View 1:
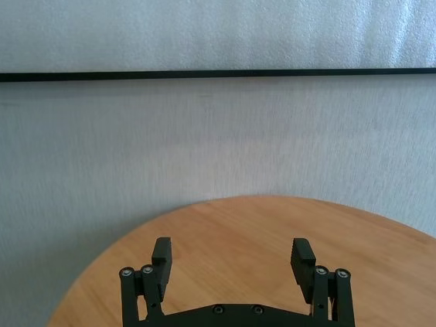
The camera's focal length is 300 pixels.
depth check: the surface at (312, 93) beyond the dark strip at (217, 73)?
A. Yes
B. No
A
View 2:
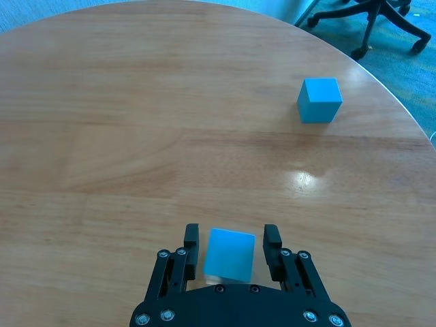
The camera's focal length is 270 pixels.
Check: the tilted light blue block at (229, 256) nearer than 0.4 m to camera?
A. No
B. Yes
B
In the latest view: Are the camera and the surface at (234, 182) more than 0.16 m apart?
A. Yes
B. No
A
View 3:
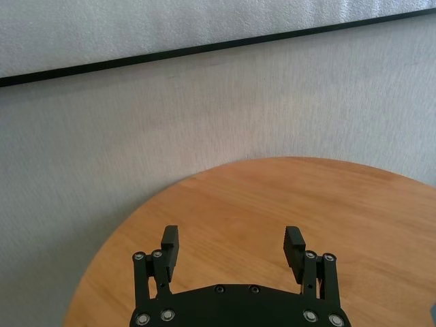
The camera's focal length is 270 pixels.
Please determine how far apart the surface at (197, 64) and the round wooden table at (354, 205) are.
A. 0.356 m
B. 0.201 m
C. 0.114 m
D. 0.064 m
A
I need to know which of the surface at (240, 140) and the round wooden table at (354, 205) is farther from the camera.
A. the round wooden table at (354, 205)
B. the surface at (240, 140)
B
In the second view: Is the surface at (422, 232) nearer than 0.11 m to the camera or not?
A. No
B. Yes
A
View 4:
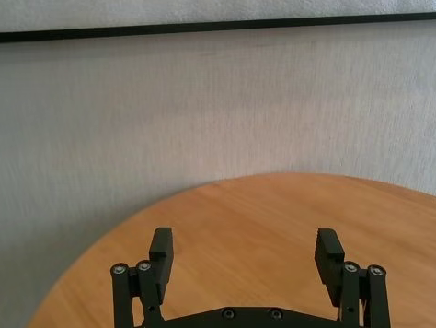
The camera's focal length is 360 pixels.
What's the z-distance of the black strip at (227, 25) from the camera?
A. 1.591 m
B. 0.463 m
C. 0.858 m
B
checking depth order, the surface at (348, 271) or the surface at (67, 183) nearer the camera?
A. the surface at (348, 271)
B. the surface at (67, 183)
A
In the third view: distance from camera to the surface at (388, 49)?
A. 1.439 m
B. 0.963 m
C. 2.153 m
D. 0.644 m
D
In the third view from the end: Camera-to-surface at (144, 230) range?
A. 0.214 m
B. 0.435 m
A
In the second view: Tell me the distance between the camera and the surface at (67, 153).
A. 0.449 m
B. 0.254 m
B
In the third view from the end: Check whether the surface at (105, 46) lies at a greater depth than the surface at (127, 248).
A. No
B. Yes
B
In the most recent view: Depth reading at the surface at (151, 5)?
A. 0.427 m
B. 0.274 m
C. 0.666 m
A
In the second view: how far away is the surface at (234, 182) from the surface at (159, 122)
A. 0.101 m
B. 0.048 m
A
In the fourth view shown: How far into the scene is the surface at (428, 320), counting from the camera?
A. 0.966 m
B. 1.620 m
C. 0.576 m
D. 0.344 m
D
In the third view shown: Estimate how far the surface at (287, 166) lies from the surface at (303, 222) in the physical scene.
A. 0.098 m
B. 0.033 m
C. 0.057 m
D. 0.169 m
D
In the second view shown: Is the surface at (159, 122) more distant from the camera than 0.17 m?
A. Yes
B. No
A
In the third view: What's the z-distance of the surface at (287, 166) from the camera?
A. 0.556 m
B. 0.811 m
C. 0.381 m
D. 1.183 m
A
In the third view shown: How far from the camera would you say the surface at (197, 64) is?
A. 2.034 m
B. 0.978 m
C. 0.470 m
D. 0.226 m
C
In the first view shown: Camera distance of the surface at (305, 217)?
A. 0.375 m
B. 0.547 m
B
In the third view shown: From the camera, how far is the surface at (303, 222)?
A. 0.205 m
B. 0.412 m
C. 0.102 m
B
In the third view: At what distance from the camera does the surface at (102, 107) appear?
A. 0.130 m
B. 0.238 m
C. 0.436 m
C
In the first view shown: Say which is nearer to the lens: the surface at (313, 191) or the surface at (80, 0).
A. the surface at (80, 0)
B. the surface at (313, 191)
A
